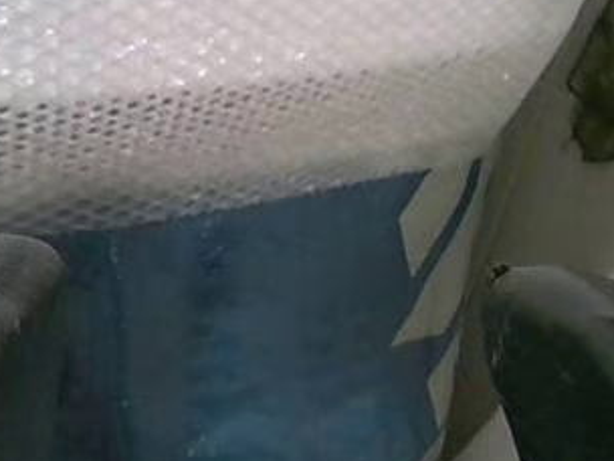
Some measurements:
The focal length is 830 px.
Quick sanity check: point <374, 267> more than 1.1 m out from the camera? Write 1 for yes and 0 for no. 0
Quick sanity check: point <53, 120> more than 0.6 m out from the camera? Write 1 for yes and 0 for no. 0
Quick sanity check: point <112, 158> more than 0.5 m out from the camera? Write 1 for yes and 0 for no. 0
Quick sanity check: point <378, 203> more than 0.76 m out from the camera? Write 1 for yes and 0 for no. 0
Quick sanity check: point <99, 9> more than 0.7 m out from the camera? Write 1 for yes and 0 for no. 0
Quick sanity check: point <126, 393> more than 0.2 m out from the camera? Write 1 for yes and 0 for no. 1
